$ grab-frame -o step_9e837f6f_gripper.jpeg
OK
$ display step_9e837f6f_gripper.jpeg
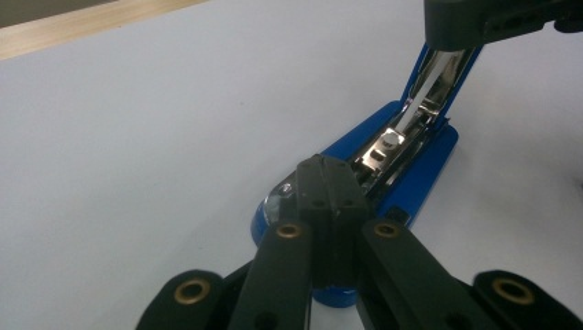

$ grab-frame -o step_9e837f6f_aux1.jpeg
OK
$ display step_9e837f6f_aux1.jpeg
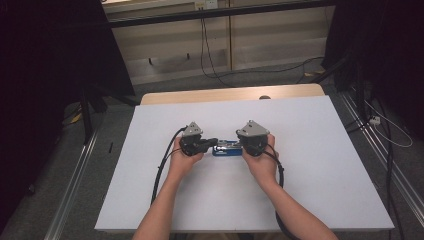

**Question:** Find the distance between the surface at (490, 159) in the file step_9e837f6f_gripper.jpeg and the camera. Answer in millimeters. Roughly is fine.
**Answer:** 184 millimeters

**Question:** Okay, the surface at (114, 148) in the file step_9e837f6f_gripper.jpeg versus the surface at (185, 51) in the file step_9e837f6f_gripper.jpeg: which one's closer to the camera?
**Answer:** The surface at (114, 148) in the file step_9e837f6f_gripper.jpeg

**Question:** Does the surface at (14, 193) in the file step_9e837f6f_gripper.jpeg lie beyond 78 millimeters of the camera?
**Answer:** Yes

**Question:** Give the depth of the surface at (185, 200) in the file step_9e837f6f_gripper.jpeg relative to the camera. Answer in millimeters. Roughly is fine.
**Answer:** 143 millimeters

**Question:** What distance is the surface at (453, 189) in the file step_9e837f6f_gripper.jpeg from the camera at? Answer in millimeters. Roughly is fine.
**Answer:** 164 millimeters

